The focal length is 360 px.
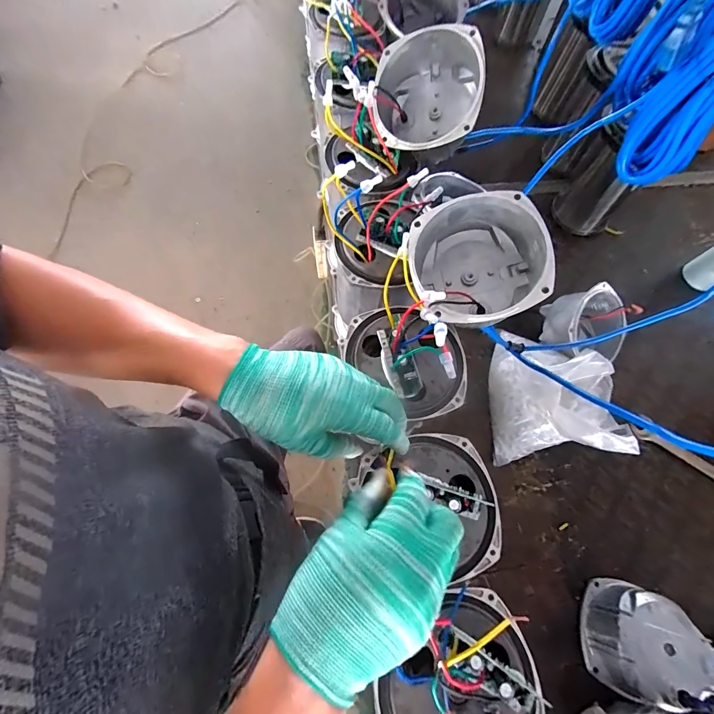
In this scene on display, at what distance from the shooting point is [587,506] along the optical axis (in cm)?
57.4

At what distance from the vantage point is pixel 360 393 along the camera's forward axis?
0.30 m

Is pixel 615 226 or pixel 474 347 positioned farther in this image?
pixel 615 226

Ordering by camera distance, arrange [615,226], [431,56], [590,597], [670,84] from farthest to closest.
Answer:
1. [615,226]
2. [590,597]
3. [431,56]
4. [670,84]

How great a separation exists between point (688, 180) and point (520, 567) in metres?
0.97

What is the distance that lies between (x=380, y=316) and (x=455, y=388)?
0.387 ft

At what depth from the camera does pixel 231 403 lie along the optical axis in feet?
0.96

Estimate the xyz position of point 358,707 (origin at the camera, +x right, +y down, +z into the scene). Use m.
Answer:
(0.005, 1.107, 1.136)

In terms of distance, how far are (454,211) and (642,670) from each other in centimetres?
58.4

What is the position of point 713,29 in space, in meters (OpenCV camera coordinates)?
(0.329, -0.302, 0.333)

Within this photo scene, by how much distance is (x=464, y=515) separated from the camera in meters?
0.33

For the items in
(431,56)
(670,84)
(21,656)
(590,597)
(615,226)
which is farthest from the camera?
(615,226)

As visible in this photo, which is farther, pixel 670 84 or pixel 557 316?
pixel 557 316

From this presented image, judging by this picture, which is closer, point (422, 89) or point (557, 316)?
point (422, 89)

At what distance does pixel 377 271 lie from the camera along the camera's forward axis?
0.43 metres

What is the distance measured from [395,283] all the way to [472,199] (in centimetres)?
12.2

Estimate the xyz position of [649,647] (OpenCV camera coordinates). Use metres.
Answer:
(0.361, 0.358, 0.443)

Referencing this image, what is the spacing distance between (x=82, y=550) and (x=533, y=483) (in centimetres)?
59.0

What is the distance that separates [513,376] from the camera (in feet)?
1.80

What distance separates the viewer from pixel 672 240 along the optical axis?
777mm

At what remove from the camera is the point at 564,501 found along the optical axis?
0.57m

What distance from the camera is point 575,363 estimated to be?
482mm

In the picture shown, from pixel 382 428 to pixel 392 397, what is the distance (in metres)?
0.03
